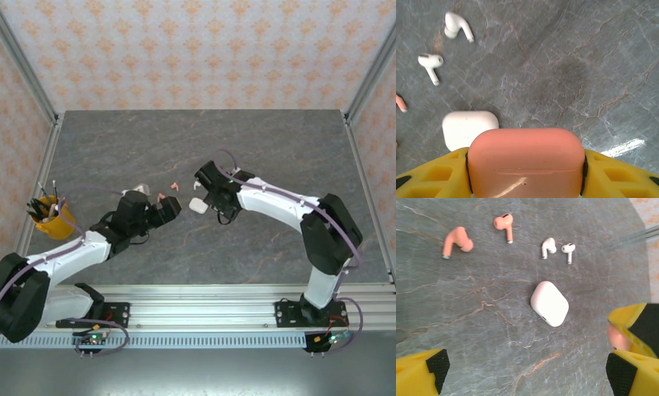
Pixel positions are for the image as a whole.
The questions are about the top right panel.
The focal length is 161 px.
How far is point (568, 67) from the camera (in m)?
0.143
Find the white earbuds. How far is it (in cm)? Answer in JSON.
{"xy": [429, 62], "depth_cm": 16.4}
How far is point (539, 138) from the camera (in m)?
0.076
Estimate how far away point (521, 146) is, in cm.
7.3
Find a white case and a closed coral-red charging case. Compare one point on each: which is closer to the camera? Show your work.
White case: pixel (470, 128), depth: about 15.2 cm
Closed coral-red charging case: pixel (525, 159), depth: about 7.2 cm
Compare the depths: 7.2 < 15.2
Closer: closed coral-red charging case
